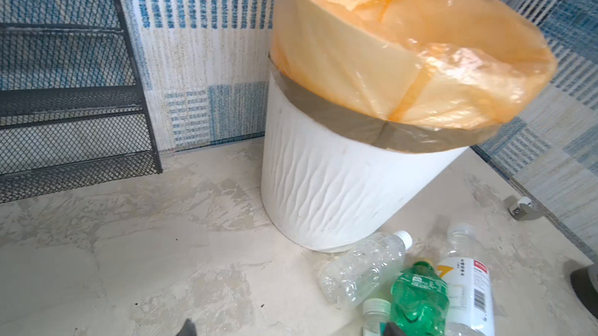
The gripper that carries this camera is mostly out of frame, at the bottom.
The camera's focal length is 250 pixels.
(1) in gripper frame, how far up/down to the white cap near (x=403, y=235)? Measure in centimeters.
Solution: down: 14.9 cm
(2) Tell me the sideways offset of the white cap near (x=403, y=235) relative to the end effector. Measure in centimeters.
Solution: right: 18.6 cm
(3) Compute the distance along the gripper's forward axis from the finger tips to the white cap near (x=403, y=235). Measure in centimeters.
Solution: 26.3 cm
